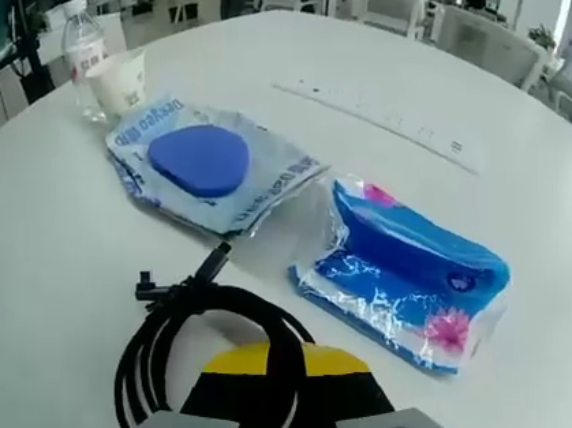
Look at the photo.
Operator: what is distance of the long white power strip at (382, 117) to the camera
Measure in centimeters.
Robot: Roughly 33.3 centimeters
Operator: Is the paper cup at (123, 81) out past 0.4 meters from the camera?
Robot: No
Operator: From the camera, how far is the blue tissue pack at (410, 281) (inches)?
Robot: Roughly 6.8 inches
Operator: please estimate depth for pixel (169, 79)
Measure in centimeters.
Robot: Roughly 40.3 centimeters
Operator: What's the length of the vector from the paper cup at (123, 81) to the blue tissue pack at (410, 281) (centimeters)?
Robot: Roughly 33.2 centimeters
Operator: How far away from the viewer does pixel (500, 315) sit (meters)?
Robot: Roughly 0.162 meters
